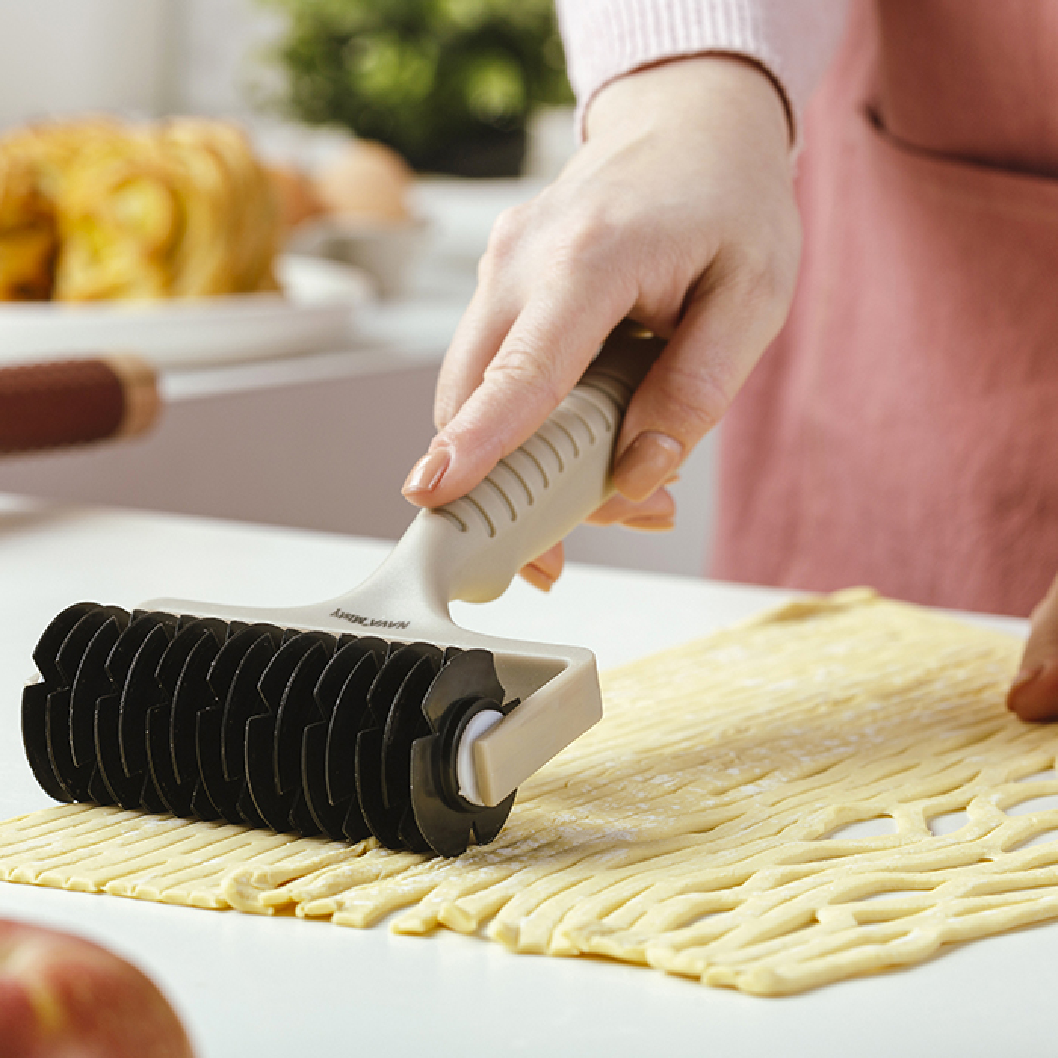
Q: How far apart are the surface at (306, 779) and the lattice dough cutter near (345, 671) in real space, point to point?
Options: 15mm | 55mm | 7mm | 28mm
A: 28mm
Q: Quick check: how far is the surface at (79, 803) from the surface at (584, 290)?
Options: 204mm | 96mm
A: 204mm
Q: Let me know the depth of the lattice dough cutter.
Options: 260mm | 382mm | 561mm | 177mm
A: 561mm
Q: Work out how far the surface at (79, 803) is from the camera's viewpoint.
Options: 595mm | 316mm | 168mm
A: 595mm
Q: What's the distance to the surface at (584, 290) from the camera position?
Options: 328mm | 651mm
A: 651mm
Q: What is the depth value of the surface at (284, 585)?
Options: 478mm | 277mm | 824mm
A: 824mm
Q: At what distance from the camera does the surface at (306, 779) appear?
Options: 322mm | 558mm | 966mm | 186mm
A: 558mm
